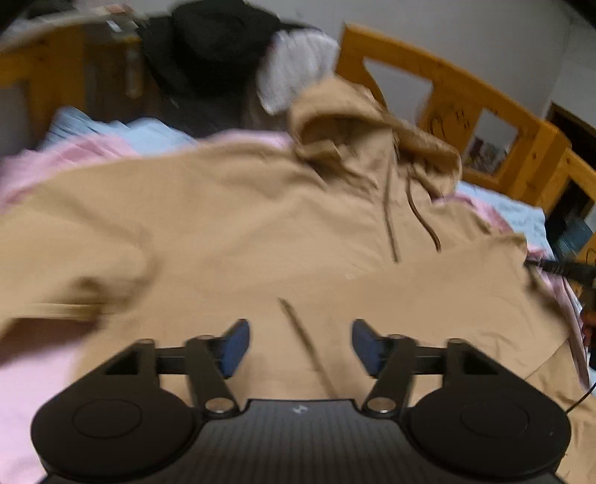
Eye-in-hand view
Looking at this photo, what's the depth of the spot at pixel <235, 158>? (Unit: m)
Somewhere near 0.304 m.
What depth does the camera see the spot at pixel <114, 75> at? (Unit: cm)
Maybe 47.8 cm.
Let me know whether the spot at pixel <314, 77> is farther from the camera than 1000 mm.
No.
